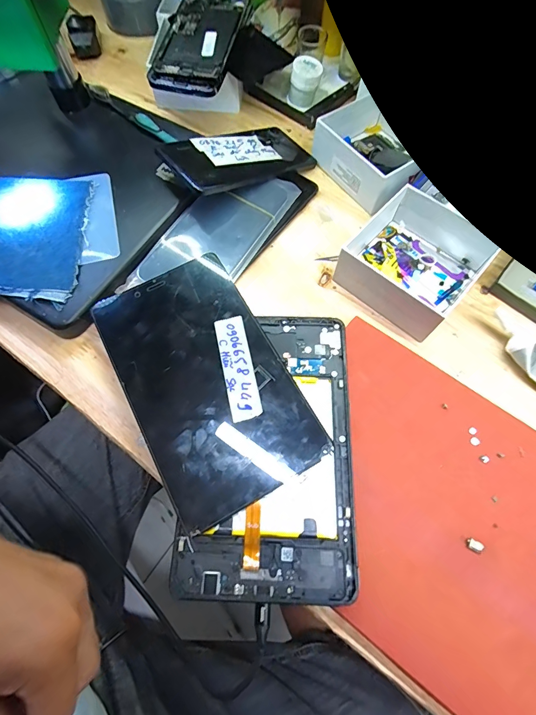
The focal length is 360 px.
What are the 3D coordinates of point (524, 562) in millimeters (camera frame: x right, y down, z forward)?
(177, 141, 246)

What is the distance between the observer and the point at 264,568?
0.793 feet

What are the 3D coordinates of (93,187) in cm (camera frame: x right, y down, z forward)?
(-16.9, -16.5, 34.6)

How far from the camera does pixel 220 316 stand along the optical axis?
30.3 cm

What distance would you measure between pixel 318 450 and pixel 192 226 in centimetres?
24.0

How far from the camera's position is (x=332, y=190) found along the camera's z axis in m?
0.38

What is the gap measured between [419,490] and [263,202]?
288mm

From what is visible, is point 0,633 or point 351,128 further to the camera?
point 351,128

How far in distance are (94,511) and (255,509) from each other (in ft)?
0.87

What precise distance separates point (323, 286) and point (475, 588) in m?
0.26

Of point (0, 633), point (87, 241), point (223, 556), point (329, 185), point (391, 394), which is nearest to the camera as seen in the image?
point (0, 633)

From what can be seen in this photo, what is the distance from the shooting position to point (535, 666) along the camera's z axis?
0.23 metres

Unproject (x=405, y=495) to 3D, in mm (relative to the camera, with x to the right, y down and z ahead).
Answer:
(101, 101, 262)

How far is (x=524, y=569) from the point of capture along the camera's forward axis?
0.24 meters

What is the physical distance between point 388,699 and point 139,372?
404 mm

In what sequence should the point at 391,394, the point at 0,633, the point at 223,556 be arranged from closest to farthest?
the point at 0,633 → the point at 223,556 → the point at 391,394

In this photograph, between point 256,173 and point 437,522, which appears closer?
point 437,522

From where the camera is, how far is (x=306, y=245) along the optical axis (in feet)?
1.17

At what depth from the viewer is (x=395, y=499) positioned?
0.26m

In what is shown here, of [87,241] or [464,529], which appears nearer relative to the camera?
[464,529]

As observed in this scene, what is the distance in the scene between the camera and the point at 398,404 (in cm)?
28.8

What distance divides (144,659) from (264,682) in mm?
132

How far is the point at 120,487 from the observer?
17.09 inches
